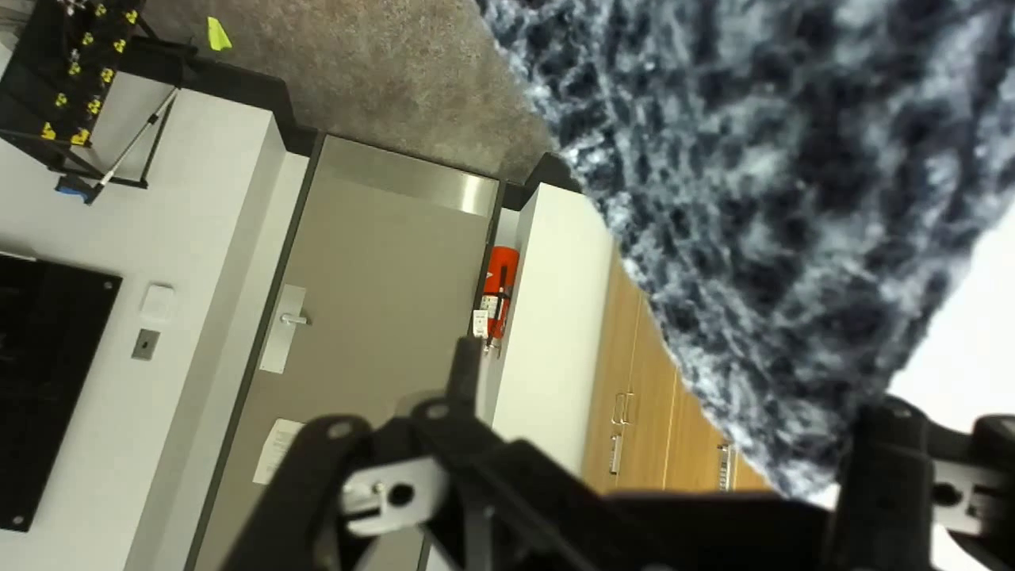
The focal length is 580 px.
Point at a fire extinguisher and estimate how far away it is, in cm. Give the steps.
Position in the image: (502, 272)
Edge pixels: (487, 346), (506, 248)
Size in pixels = sqrt((506 - 487)^2 + (346 - 248)^2) = 100 px
Actual size: about 44.2 cm
Depth = focal length * actual size / size in pixels = 580 * 44.2 / 100 = 256.4 cm
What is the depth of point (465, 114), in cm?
237.1
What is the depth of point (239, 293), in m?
2.384
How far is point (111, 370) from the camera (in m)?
2.002
